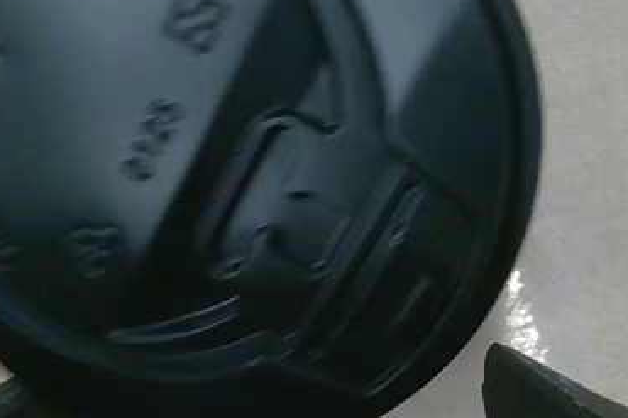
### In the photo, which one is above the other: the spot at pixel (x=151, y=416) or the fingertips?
The fingertips.

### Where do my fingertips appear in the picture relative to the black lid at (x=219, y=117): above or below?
Below.

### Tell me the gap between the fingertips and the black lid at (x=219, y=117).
Approximately 76 mm.

